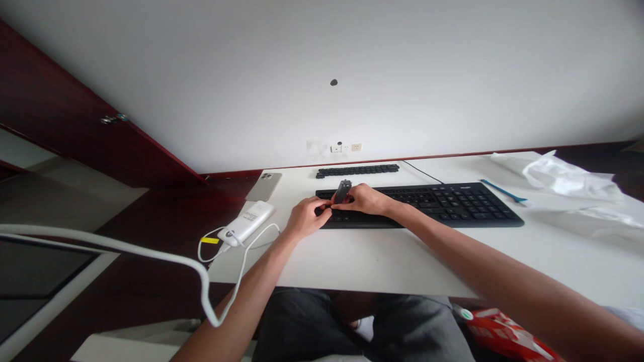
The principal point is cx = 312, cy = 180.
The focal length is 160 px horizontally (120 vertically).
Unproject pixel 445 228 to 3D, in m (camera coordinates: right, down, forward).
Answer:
(0.234, 0.113, 0.275)

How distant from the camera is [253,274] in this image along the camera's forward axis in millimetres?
280

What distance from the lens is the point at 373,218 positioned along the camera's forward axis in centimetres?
36.6

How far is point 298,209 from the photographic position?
0.37 m

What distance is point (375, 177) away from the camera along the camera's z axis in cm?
48.6

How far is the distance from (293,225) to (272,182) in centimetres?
26.5

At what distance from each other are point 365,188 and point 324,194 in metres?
0.14

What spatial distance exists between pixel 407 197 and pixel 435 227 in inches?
5.50

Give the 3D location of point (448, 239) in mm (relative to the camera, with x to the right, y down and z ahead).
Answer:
(222, 129, 256)

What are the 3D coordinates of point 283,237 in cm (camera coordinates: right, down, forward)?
(-6.4, 15.8, 32.6)

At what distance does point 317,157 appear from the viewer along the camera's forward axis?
4.948 feet

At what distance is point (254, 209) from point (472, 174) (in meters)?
0.63

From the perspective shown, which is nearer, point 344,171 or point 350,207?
point 350,207

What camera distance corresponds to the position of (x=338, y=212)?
382 mm

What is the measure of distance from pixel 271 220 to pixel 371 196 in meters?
0.27

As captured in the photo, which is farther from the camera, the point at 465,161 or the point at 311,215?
the point at 465,161

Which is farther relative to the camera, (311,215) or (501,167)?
(501,167)

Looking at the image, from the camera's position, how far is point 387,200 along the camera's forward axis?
32.2 cm

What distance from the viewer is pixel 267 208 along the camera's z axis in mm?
428

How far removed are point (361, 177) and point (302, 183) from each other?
193mm

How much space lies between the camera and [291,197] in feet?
1.58
